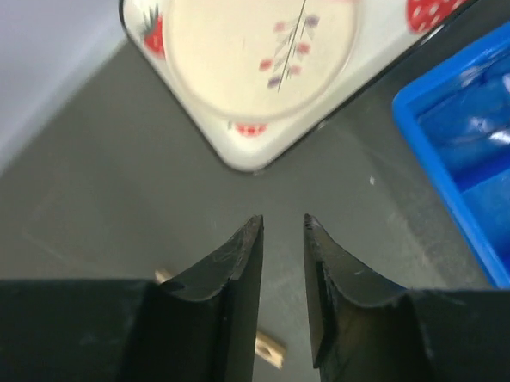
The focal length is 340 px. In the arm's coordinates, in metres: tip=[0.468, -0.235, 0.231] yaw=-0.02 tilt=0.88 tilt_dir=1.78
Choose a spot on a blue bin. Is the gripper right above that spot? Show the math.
Blue bin: at (473, 119)
Spot straight below the gripper: (338, 193)
Offset right in the image ~ 0.125 m
Offset up in the image ~ 0.071 m
Image right, in the arm's axes = (cos(yaw), sin(yaw)) = (cos(-0.02), sin(-0.02)) = (1.000, -0.020)
Image up, in the arm's axes = (-sin(yaw), cos(yaw)) = (0.020, 1.000)
Move = offset right * image right + offset up * image up = 0.125 * (1.000, -0.020) + 0.071 * (0.020, 1.000) = (0.126, 0.068) m
New position = tip + move = (0.468, -0.235) + (0.126, 0.068) = (0.594, -0.167) m
Length of the move = sqrt(0.126**2 + 0.068**2) = 0.143 m
Lined up (within 0.02 m)? 0.143 >= 0.02, so no
